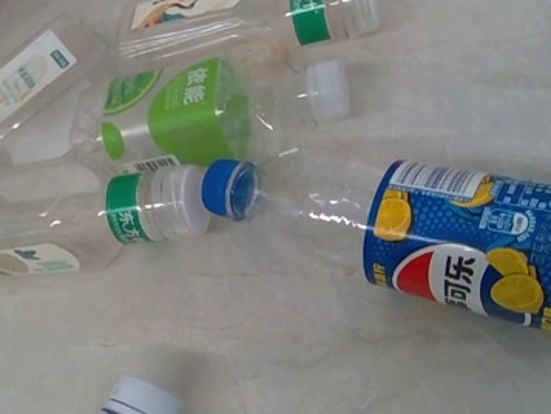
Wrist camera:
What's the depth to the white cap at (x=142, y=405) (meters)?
About 0.255 m from the camera.
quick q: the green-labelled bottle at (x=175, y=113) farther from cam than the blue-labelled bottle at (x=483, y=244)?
Yes
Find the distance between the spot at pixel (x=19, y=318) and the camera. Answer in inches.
It's 13.9 in away.
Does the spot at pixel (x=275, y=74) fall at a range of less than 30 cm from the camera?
No
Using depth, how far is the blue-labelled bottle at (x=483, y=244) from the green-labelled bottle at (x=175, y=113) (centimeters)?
Roughly 17.6 cm in a straight line.
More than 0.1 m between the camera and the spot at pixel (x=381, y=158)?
Yes
